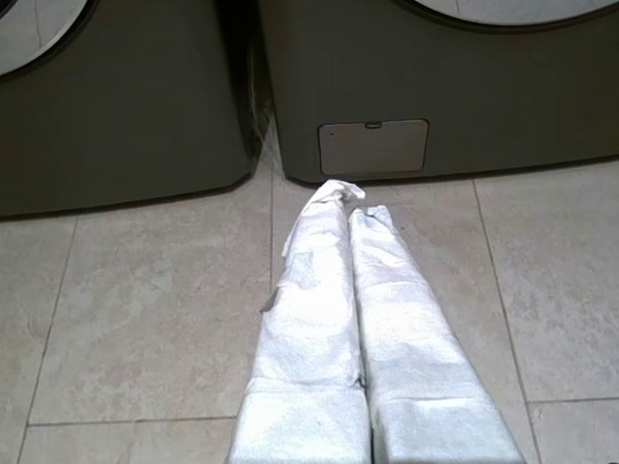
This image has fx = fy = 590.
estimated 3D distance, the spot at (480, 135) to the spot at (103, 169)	0.573 m
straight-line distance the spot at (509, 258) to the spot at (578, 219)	0.136 m
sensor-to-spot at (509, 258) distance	0.891 m
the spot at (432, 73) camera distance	0.801 m
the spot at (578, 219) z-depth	0.927 m
